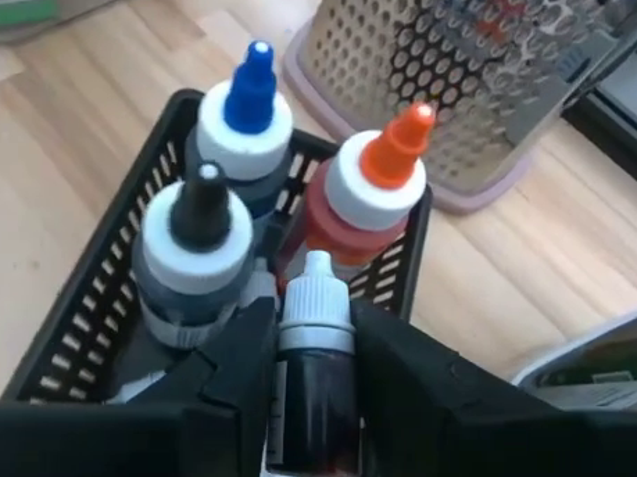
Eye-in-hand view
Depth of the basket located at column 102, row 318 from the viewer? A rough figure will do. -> Looks like 16 cm.
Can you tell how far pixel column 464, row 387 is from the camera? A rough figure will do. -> About 7 cm.
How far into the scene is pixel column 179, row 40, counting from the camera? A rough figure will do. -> 26 cm.
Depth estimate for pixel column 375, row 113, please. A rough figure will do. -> Somewhere near 24 cm.
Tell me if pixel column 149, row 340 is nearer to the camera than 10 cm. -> no
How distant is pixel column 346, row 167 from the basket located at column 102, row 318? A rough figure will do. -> About 10 cm apart.
